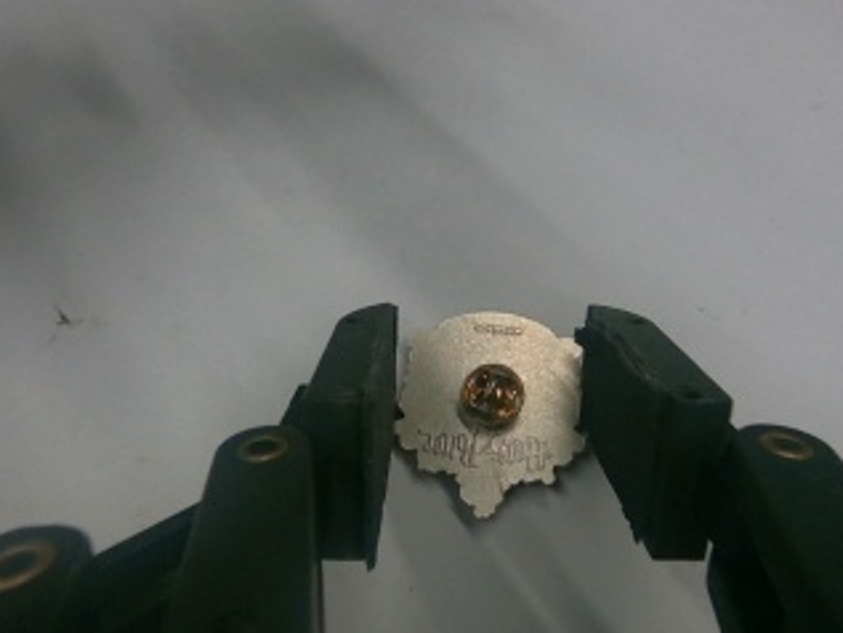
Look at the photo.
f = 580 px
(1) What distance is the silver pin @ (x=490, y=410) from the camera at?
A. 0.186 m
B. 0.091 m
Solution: B
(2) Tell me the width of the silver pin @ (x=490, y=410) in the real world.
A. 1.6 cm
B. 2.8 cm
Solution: B
